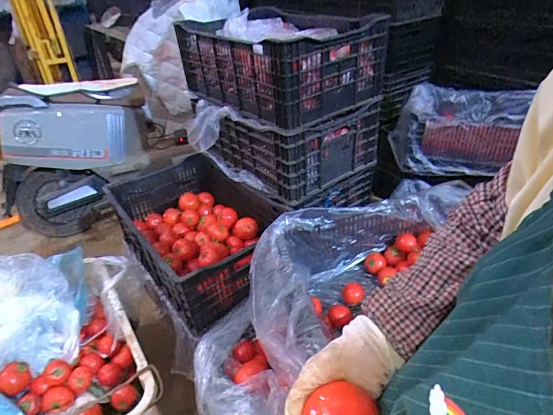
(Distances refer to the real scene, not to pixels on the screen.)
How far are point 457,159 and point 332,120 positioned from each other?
693 millimetres

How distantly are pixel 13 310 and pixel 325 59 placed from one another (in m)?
1.087

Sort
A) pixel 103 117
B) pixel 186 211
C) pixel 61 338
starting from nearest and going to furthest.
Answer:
pixel 61 338 < pixel 186 211 < pixel 103 117

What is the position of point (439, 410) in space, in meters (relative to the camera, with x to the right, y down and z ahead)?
(0.107, 0.132, 0.238)

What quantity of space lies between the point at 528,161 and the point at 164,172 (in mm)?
1227

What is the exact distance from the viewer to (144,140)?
1.935 meters

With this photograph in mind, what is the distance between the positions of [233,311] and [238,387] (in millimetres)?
224

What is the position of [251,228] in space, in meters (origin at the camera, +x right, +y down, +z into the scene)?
(-0.085, 0.070, 1.228)

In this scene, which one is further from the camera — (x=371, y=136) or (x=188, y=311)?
(x=371, y=136)

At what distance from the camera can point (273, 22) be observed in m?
1.009

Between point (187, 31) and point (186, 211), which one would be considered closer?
point (187, 31)

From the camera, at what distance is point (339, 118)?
1044 mm

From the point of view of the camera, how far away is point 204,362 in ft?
3.071

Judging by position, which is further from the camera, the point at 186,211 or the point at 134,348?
the point at 186,211

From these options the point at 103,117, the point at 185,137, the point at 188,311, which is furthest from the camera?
the point at 185,137

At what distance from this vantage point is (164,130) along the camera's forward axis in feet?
6.722

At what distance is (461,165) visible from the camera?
4.716 feet

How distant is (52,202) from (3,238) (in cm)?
47.9

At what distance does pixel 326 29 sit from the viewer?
35.86 inches

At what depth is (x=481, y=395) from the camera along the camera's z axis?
21.4 cm

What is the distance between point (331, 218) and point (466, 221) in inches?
26.25

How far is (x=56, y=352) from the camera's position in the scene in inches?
41.27

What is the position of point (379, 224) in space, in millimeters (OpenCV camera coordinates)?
(317, 53, 1119)
